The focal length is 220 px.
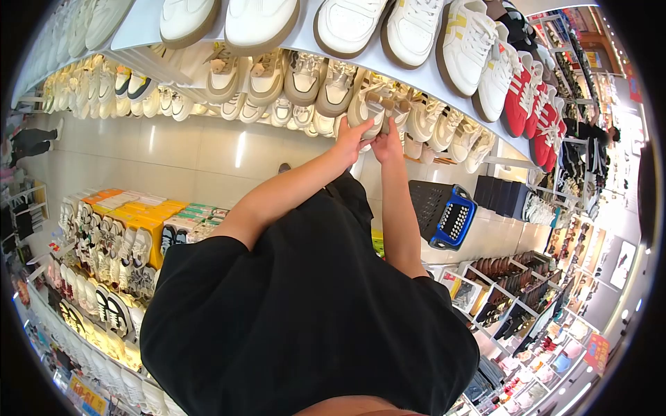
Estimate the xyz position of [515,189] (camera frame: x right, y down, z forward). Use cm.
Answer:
(164.9, -5.4, 134.3)

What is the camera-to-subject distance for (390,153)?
53.0 cm

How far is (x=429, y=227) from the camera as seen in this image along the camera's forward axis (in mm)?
1107

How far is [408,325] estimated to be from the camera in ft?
1.065

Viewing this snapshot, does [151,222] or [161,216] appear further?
[161,216]

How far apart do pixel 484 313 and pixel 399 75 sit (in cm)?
237.5

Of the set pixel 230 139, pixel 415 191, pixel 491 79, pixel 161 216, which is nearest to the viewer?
pixel 491 79

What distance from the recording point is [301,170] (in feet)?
1.482

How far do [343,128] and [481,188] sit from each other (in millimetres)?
1997

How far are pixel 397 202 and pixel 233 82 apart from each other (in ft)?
1.721

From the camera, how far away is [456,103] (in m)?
0.310

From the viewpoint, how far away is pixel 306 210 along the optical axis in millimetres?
421

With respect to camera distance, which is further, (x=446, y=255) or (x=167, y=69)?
(x=446, y=255)

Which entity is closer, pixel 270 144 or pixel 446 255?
pixel 270 144

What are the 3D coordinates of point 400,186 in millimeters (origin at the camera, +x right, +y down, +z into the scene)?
(180, -23, 507)

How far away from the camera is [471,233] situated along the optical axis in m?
2.273

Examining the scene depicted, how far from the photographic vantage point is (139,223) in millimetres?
816

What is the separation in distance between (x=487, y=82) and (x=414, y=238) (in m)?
0.374

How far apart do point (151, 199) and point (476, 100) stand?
171.8cm

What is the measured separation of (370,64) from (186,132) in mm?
1479

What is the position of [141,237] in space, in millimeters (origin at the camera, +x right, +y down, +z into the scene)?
(-926, 208, 756)

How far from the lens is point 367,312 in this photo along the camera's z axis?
32.6cm

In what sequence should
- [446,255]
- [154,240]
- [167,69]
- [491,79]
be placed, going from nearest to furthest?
[491,79]
[167,69]
[154,240]
[446,255]
